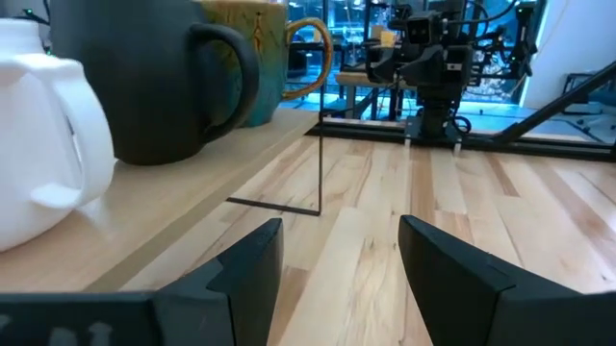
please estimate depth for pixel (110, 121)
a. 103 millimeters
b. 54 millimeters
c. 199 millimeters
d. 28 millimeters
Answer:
c
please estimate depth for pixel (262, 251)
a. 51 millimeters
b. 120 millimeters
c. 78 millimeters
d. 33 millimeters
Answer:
c
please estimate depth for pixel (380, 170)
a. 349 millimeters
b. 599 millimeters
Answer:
b
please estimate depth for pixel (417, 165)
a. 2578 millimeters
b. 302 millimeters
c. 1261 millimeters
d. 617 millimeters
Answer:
d
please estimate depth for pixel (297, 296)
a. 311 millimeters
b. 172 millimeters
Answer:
a
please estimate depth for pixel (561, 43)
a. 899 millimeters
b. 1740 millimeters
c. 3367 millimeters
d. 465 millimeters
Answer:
c
